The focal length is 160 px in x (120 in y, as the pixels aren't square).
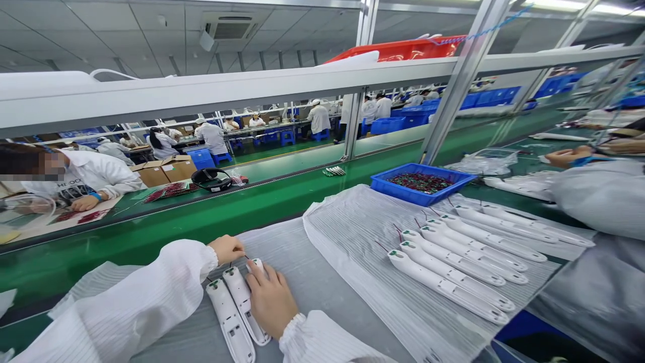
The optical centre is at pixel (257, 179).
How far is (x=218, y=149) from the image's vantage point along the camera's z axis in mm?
3440

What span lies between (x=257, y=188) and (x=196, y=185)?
0.358 m

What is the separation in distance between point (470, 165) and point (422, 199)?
0.463 m

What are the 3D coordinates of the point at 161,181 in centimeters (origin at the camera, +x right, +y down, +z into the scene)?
(-107.6, 2.3, 178.3)

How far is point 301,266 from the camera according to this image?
1.145 ft

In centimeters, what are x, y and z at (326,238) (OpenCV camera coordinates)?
(17.8, 20.3, 41.2)

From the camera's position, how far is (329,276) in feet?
1.063

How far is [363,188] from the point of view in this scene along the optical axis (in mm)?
573

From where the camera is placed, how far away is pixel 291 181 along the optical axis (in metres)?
0.771

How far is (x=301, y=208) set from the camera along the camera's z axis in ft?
1.943

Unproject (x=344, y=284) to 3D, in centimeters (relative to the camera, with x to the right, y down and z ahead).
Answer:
(16.6, 26.8, 30.5)

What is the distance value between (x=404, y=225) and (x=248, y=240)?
409 mm

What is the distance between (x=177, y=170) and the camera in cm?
182.4

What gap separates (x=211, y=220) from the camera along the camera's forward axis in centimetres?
57.1

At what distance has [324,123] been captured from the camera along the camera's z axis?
4.099 meters

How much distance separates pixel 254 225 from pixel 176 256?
289 millimetres
